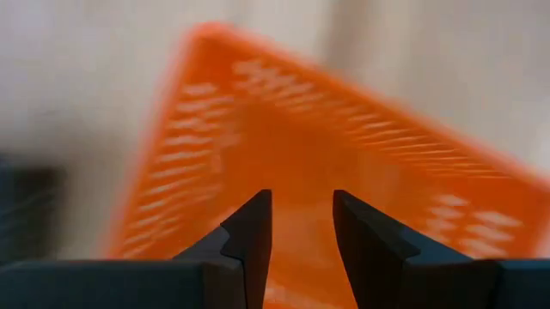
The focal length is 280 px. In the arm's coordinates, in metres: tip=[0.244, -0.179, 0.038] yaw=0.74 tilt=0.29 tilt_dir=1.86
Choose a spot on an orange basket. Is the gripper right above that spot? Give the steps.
Orange basket: pixel (268, 125)
Going straight down, the gripper lands at: (283, 182)
Error right in the image ≈ -0.009 m
Error up in the image ≈ 0.032 m
Image right, in the arm's axes = (cos(yaw), sin(yaw)) = (cos(0.74), sin(0.74)) = (0.738, 0.674)
Image up, in the arm's axes = (-sin(yaw), cos(yaw)) = (-0.674, 0.738)
Move = error right × image right + error up × image up = -0.009 × (0.738, 0.674) + 0.032 × (-0.674, 0.738) = (-0.028, 0.018) m
Goal = tip + move = (0.244, -0.179) + (-0.028, 0.018) = (0.216, -0.161) m
Distance to move = √((-0.028)² + 0.018²) = 0.033 m
Lined up (within 0.02 m)? 0.033 ≥ 0.02, so no
